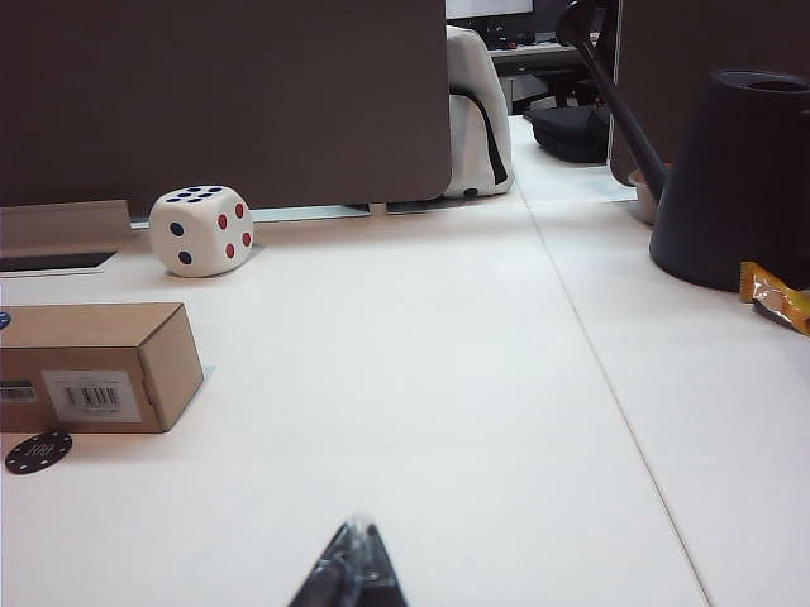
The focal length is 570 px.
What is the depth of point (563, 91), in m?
2.980
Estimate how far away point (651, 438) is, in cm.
35.0
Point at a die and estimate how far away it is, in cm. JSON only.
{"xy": [200, 230], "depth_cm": 59.9}
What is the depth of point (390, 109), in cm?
70.7
